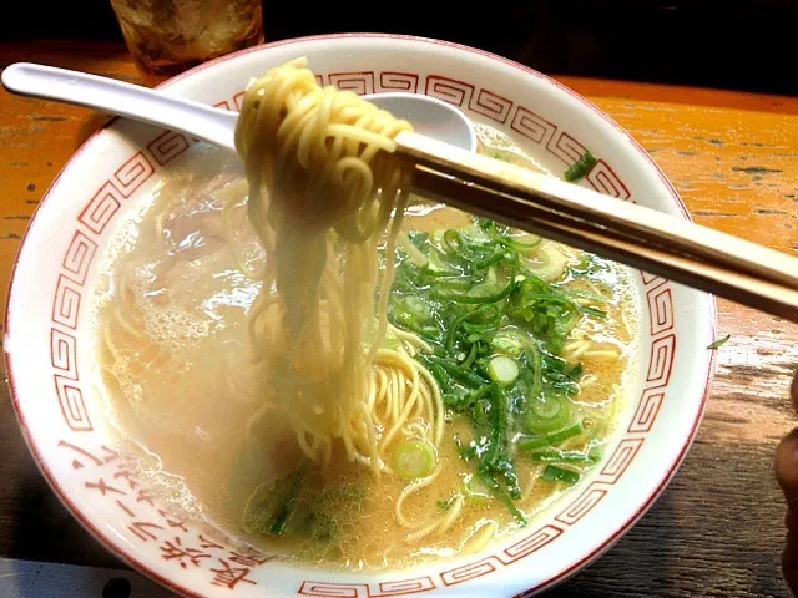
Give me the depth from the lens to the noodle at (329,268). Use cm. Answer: 27.7 cm
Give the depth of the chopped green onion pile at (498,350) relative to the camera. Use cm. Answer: 31.2 cm
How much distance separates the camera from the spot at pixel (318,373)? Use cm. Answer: 29.2 cm
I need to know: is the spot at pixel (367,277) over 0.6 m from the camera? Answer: no
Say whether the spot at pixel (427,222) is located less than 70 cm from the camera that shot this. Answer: yes
